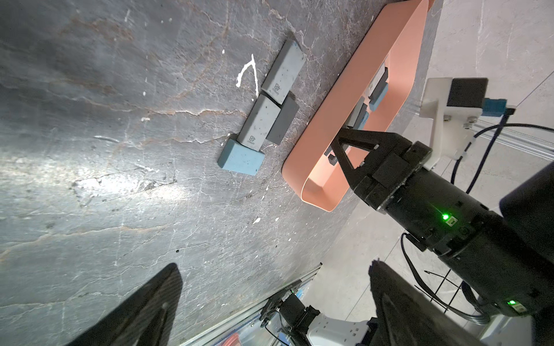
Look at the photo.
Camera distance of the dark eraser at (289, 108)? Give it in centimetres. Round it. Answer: 19 centimetres
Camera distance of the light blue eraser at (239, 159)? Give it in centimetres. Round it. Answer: 18 centimetres
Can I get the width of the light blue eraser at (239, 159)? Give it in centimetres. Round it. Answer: 2 centimetres
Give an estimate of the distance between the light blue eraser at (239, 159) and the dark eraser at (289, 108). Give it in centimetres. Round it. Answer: 7 centimetres
